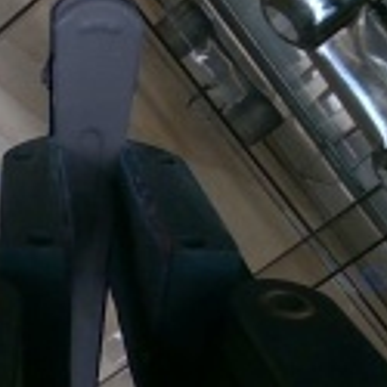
Give me the depth of the surface at (339,184). (Unit: meters) Roughly is fine. -> Its depth is about 0.19 meters.
The surface at (193,333) or the surface at (149,75): which one is farther away from the camera? -> It would be the surface at (149,75).
What distance is there between the surface at (17,258) and the surface at (339,184), in meters? Roughly is fine. -> Around 0.13 meters.
For this image, is the camera closer to the surface at (1,35) or not, when compared with the surface at (333,320)? Reply YES or NO. -> NO.
What's the range from the camera to the surface at (363,165), in meters? Roughly is fine. -> The surface at (363,165) sits about 0.19 meters away.
Depth estimate for the surface at (17,258), please. (Unit: meters) Roughly is fine. -> About 0.07 meters.
